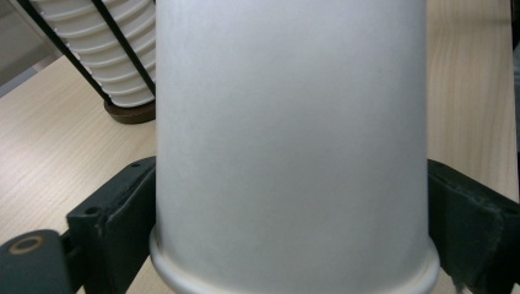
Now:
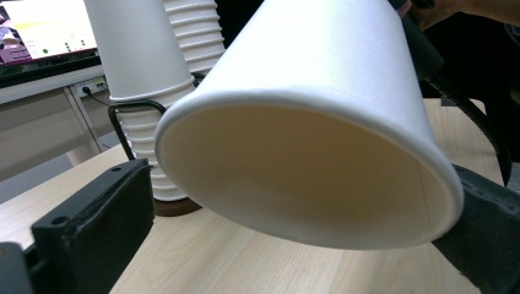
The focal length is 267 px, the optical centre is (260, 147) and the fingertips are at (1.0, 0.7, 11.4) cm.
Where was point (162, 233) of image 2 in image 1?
[130, 142]
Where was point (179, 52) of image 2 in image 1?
out of view
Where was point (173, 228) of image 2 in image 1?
[140, 137]
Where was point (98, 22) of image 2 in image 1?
out of view
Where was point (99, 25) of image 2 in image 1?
out of view
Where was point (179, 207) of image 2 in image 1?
[142, 113]
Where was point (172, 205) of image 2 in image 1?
[134, 111]
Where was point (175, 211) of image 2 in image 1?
[139, 118]
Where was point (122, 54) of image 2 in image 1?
out of view
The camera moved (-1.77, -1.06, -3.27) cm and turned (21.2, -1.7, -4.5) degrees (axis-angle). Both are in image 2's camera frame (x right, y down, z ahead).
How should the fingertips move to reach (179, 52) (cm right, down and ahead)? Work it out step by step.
Same point in image 1: out of view, so can't triangulate
Depth by eye ≈ 26.6 cm
Right of the camera = (x - centre x) × depth / focal length = (179 - 260) × 26.6 / 267 = -8.1 cm
Down from the camera = (y - centre y) × depth / focal length = (52 - 147) × 26.6 / 267 = -9.5 cm
Offset = (right, down, depth) - fingertips = (-8.1, -9.5, 26.6) - (1.0, 0.7, 11.4) = (-9.1, -10.2, 15.2) cm
Between the fingers? no
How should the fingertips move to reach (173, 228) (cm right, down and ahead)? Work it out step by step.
Same point in image 1: (140, 137)
Lens distortion: small
Corrected for the turn = (140, 137) rotated by (-21.2, 1.7, 4.5) degrees = (141, 229)
Shift in x = 141 - 173 = -32 px
Pixels from centre = 141 - 260 = -119 px
Depth = (focal length × move right - pixels from centre × move ahead) / shift = (267 × (-1.77) - (-119) × (-3.27)) / (-32) = (-472.59 - 389.13) / (-32) = -861.72 / (-32) = 26.9 cm
Right of the camera = (x - centre x) × depth / focal length = (173 - 260) × 26.9 / 267 = -8.8 cm
Down from the camera = (y - centre y) × depth / focal length = (228 - 147) × 26.9 / 267 = 8.2 cm
Offset = (right, down, depth) - fingertips = (-8.8, 8.2, 26.9) - (1.0, 0.7, 11.4) = (-9.8, 7.5, 15.5) cm
Between the fingers? no
